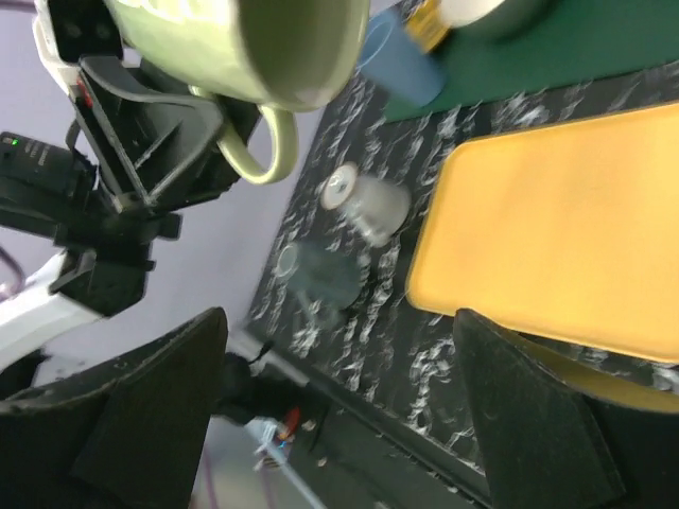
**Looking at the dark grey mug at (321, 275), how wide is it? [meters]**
about 0.088m

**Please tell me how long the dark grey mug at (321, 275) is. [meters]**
about 0.129m

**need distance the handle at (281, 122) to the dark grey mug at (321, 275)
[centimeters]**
about 39.8cm

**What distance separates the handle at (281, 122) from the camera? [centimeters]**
about 19.2cm

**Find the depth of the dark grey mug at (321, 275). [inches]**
about 22.9in

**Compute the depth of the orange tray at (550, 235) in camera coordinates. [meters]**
about 0.412m

